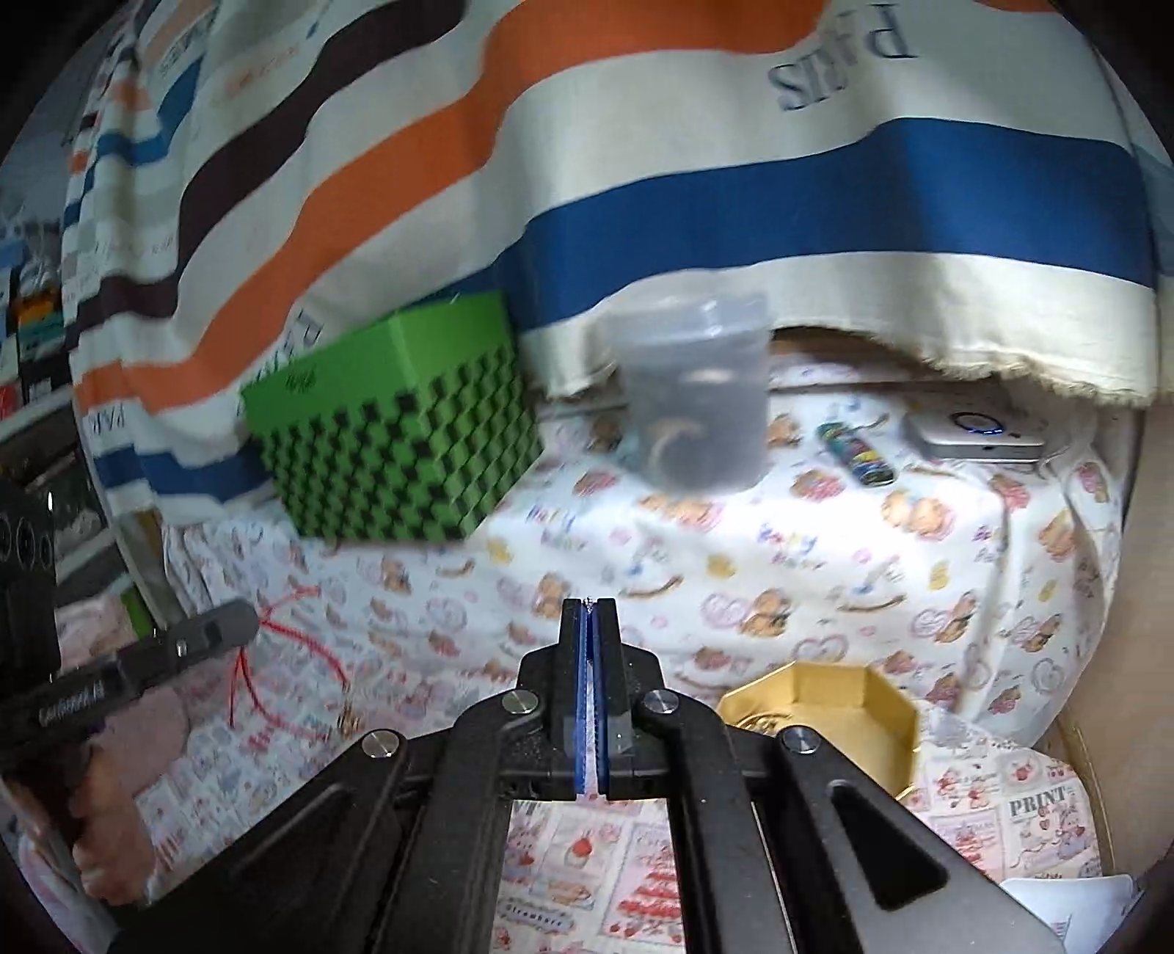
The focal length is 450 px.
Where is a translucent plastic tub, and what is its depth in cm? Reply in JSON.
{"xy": [690, 359], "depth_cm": 20.8}
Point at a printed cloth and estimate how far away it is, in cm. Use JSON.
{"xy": [841, 160], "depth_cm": 16.9}
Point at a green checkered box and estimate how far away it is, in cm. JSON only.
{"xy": [397, 432], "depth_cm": 22.8}
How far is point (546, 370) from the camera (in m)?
0.273
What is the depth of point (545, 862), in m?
0.184
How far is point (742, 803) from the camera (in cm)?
5.0
